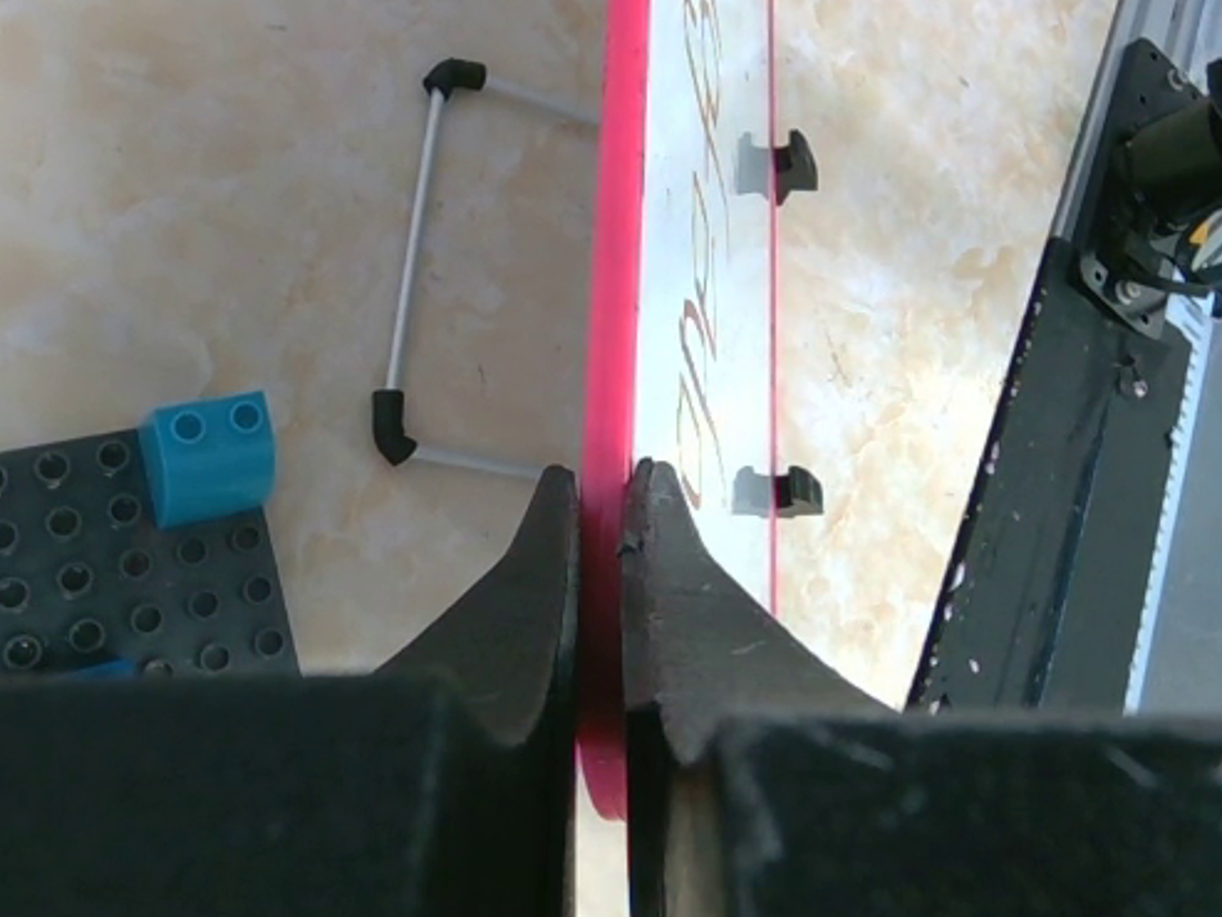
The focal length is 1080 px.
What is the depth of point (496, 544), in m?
0.38
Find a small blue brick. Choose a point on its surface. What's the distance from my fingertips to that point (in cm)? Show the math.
Where the fingertips would meet: at (609, 491), depth: about 14.9 cm
Small blue brick: at (209, 457), depth: about 29.9 cm
Forward = object depth - fingertip depth = 29.9 - 14.9 = 15.0 cm
Right of the fingertips: about -11.2 cm
Down from the fingertips: about 1.0 cm
Total distance = sqrt(forward^2 + right^2 + down^2) = sqrt(15.0^2 + (-11.2)^2 + 1.0^2) = 18.7 cm
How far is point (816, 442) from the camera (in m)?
0.46
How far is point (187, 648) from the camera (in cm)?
31.0
